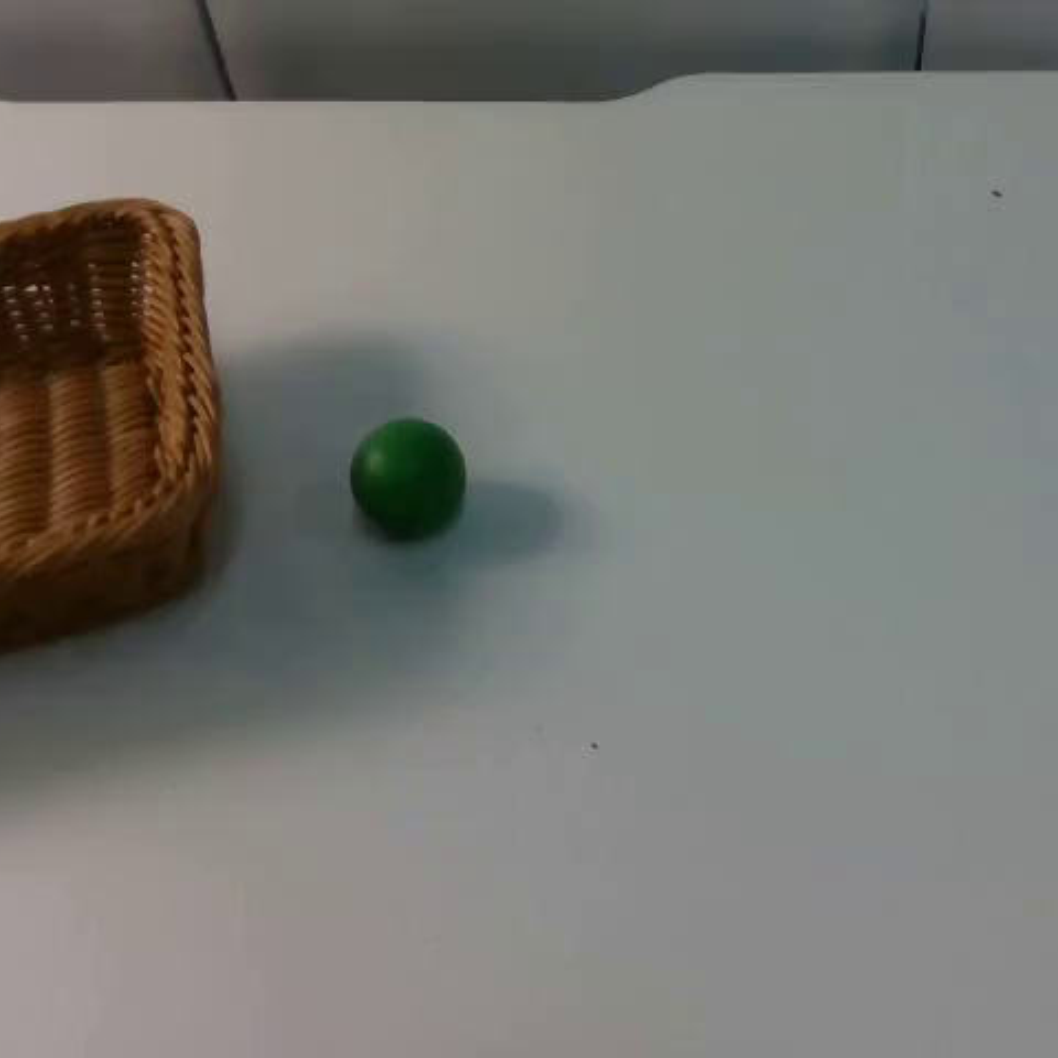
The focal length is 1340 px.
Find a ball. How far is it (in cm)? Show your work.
Location: (408, 463)
Edge pixels: (408, 419), (408, 538)
Size in pixels = 538 - 419 = 119 px
Real size: about 4.6 cm
Distance from the camera = focal length * real size / size in pixels = 1340 * 4.6 / 119 = 51.8 cm
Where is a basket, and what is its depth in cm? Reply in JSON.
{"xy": [89, 373], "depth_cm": 58.5}
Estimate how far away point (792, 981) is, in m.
0.41
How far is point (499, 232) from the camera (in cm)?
66.5
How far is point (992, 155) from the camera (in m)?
0.69
